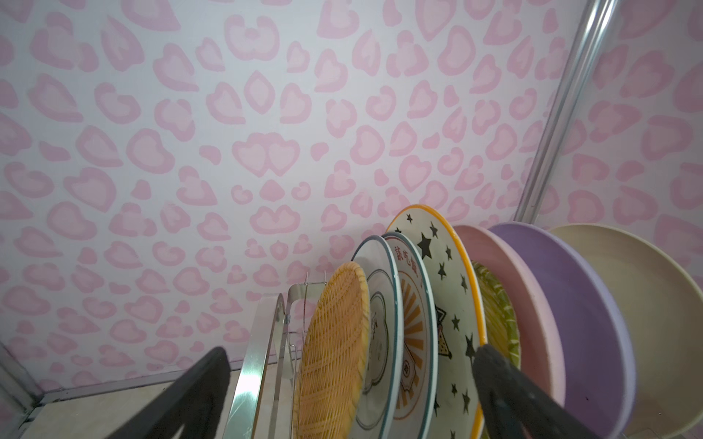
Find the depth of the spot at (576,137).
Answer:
about 508 mm
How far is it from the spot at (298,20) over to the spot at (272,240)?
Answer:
about 382 mm
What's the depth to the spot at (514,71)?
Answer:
about 480 mm
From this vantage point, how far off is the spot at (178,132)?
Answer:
about 425 mm
